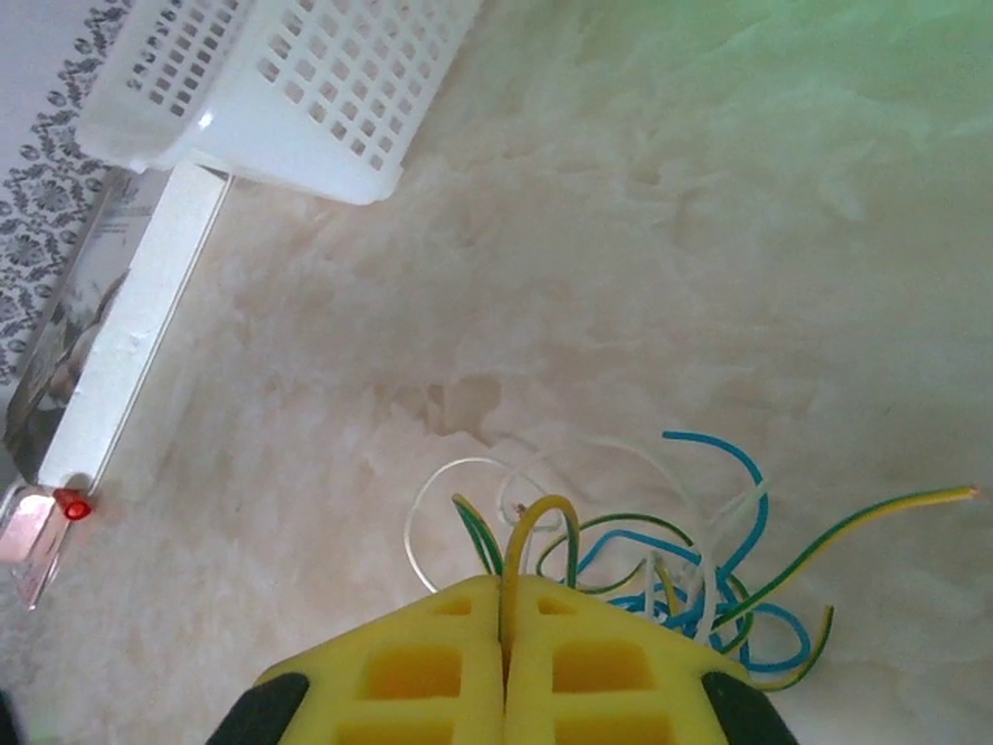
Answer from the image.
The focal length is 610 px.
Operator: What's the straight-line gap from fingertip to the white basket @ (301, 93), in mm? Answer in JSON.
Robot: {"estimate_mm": 237}
